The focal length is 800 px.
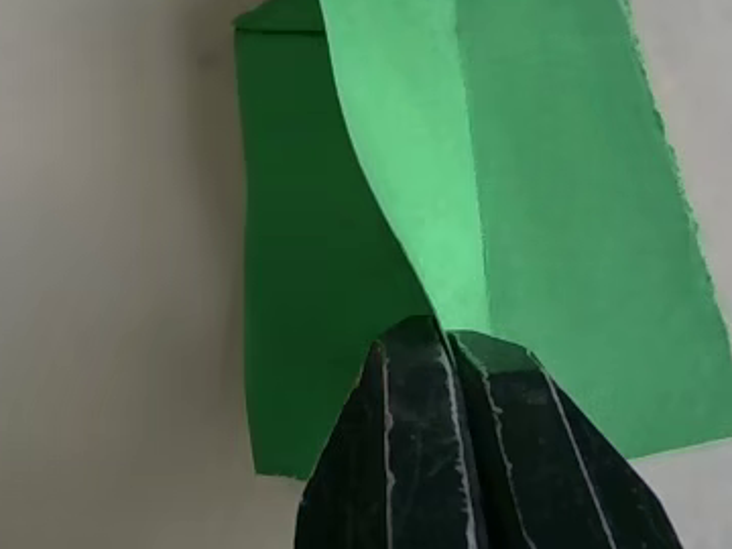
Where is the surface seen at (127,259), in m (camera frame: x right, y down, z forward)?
(-0.034, -0.002, 0.115)

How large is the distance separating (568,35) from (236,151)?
0.194 ft

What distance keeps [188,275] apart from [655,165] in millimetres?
74

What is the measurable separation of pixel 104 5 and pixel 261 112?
34 mm

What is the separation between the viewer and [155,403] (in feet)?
0.35

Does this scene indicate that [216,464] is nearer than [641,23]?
Yes

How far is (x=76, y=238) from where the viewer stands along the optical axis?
116mm

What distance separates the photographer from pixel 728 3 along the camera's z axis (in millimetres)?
139

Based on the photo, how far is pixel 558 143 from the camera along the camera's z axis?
0.414ft

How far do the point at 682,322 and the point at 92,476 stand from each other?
84 mm

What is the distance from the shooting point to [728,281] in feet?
0.39

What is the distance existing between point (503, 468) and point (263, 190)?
0.216 ft

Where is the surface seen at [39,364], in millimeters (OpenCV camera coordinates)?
(-44, 12, 109)

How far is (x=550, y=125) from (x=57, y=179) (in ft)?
0.25

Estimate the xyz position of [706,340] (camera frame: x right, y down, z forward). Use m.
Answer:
(0.050, 0.010, 0.115)

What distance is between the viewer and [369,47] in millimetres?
123

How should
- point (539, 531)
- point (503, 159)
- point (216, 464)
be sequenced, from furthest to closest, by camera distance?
1. point (503, 159)
2. point (216, 464)
3. point (539, 531)

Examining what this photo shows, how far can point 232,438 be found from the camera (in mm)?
106

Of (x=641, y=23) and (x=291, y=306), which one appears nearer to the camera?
(x=291, y=306)

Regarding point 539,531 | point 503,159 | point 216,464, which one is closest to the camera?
point 539,531

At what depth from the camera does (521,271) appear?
118 millimetres

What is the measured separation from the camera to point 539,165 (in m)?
0.12
